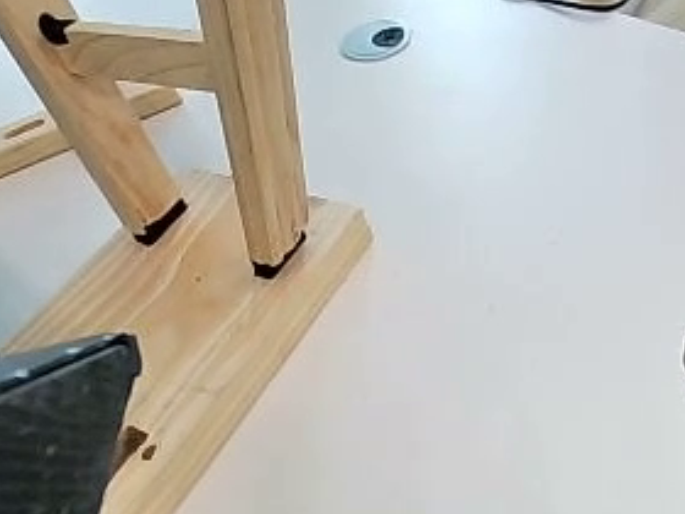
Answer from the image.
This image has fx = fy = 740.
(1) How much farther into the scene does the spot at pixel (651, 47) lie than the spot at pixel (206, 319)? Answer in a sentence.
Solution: From the viewpoint, the spot at pixel (651, 47) is farther than the spot at pixel (206, 319) by approximately 0.139 meters.
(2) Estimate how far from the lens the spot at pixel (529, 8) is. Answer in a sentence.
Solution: In this image, the depth of the spot at pixel (529, 8) is roughly 0.603 meters.
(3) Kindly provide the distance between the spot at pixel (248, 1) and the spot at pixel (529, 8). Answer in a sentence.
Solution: From the spot at pixel (248, 1) to the spot at pixel (529, 8) it is 0.372 meters.
